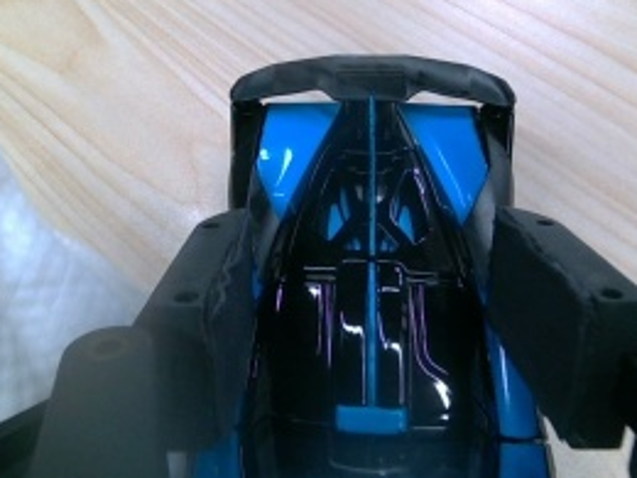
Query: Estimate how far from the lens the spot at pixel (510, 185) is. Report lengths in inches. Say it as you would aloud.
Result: Four inches
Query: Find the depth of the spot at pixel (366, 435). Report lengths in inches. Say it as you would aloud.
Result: Three inches
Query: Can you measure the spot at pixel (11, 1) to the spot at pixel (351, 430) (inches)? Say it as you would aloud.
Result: Nine inches
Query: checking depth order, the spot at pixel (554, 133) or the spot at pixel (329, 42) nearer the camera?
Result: The spot at pixel (554, 133)
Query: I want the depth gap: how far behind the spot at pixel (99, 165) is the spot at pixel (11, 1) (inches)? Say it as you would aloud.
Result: Two inches
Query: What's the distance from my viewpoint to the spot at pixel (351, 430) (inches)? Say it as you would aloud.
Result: Three inches
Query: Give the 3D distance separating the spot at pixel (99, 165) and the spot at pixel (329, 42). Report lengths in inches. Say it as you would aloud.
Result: Three inches
